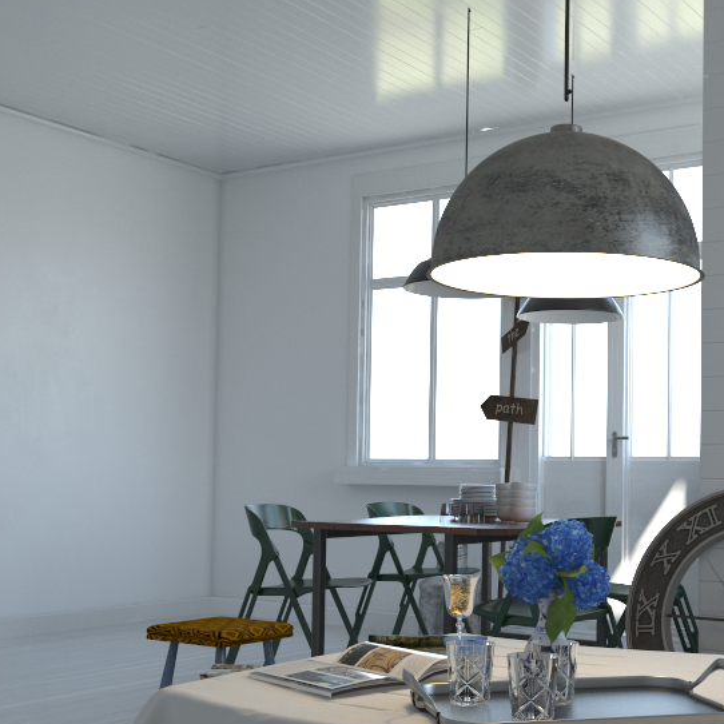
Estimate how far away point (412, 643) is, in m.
2.861
